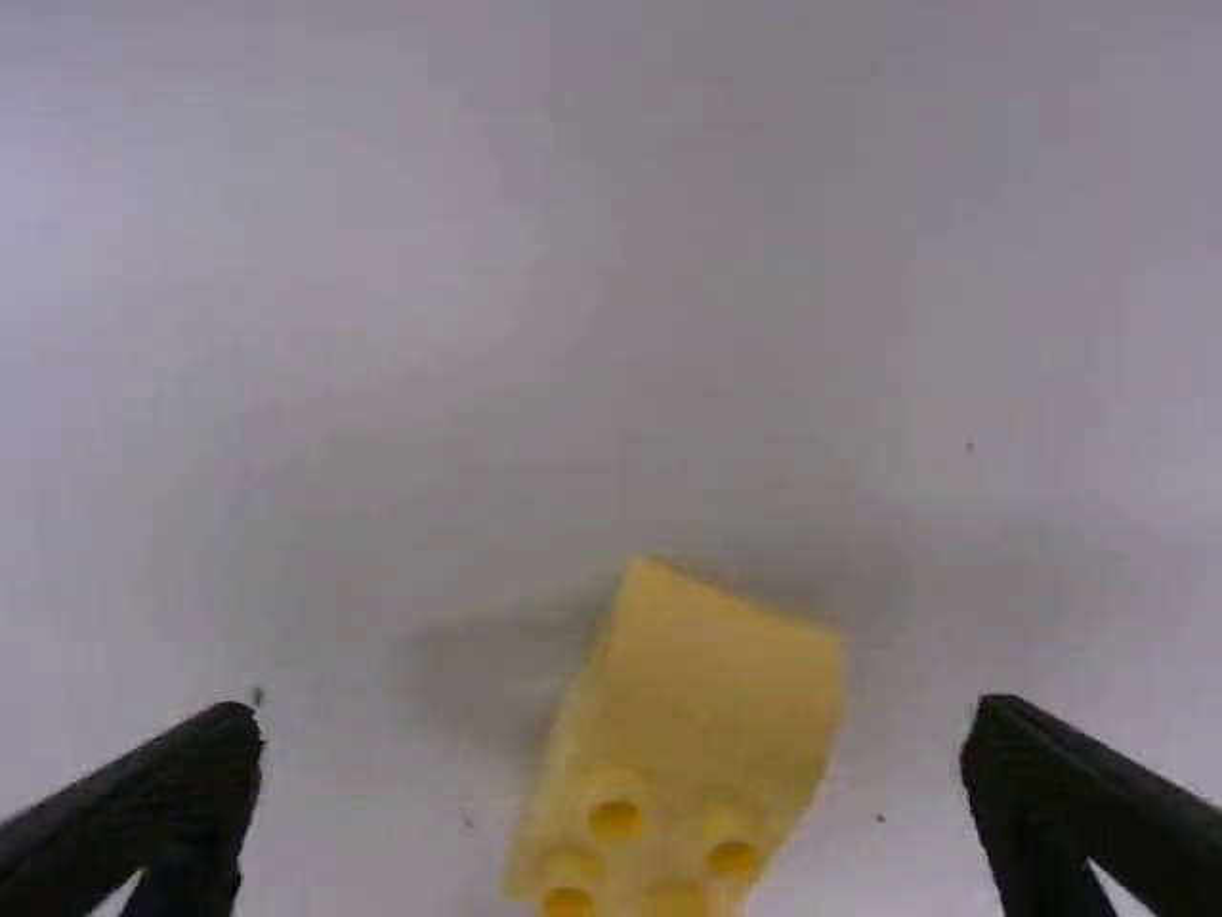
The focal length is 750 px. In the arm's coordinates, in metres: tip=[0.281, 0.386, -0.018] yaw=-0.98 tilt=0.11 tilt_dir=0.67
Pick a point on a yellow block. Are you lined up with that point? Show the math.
Yellow block: at (715, 688)
Where the gripper would land: (618, 742)
Offset right in the image ≈ 0.011 m
Offset up in the image ≈ 0.008 m
Image right, in the arm's axes = (cos(yaw), sin(yaw)) = (cos(-0.98), sin(-0.98)) = (0.557, -0.830)
Image up, in the arm's axes = (-sin(yaw), cos(yaw)) = (0.830, 0.557)
Move = offset right × image right + offset up × image up = 0.011 × (0.557, -0.830) + 0.008 × (0.830, 0.557) = (0.013, -0.005) m
Target = tip + move = (0.281, 0.386) + (0.013, -0.005) = (0.294, 0.381) m
Distance to move = √(0.013² + (-0.005)²) = 0.014 m
Lined up (within 0.02 m)? 0.014 < 0.02, so yes
